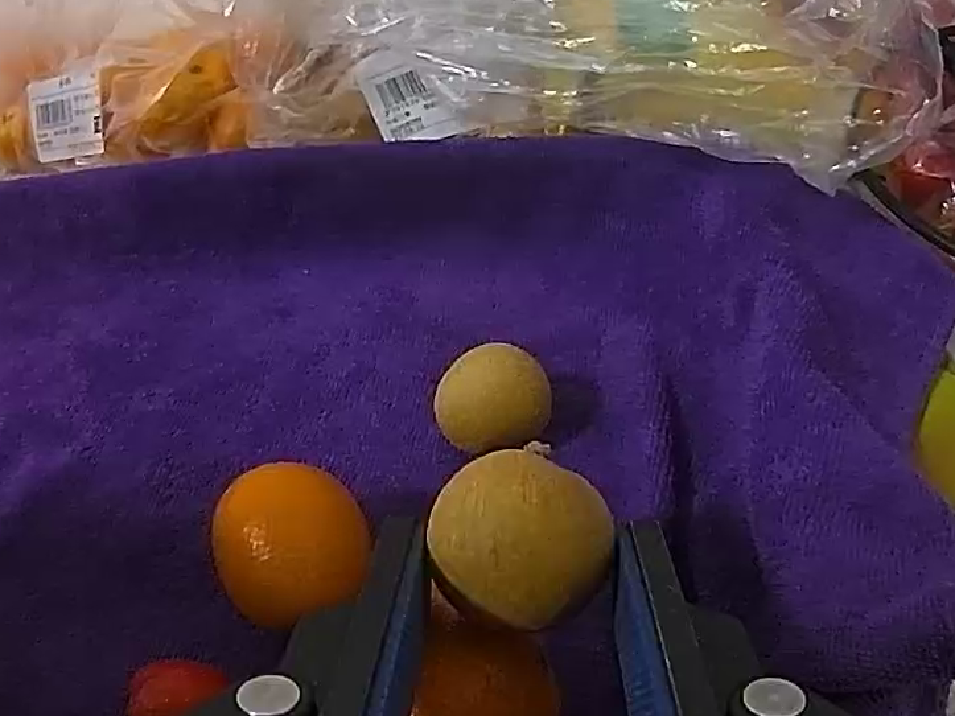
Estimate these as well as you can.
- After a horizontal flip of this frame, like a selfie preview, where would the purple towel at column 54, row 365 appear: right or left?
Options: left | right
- right
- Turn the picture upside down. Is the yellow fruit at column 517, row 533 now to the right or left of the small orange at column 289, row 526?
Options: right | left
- left
